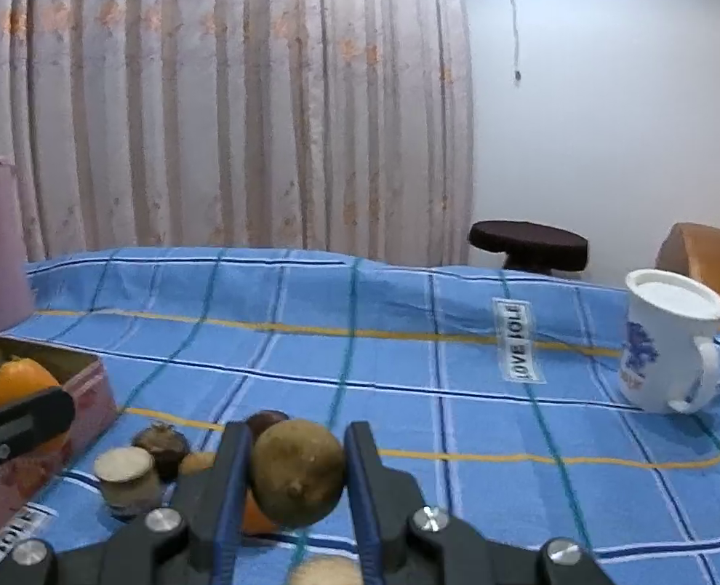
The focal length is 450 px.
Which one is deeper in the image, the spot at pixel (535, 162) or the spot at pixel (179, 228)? spot at pixel (535, 162)
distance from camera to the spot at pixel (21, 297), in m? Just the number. 0.44
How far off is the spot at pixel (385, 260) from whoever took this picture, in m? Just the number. 2.16
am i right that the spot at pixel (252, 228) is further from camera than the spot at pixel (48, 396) yes
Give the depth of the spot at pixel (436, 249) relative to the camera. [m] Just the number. 2.44
